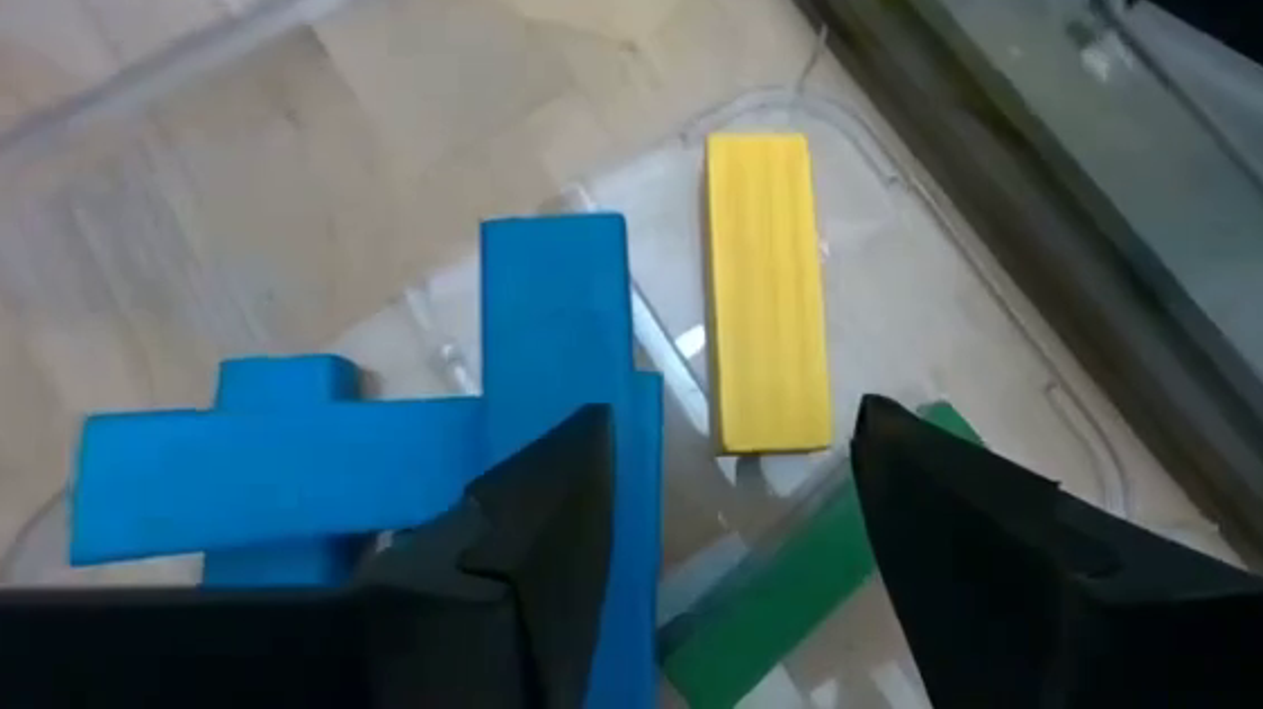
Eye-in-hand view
Input: If the image is turned a quarter turn counterclockwise, does the longer yellow block at column 766, row 291 end up lower or higher than the long blue block at column 196, row 480?
Output: higher
Input: Of the long blue block at column 196, row 480 or the green block at column 741, row 638, which would a right-moving sweep hit last?
Output: the green block
Input: A horizontal line sweeps up the photo from the bottom edge. Which of the long blue block at column 196, row 480 or the longer yellow block at column 766, row 291 does it touch first?
Output: the long blue block
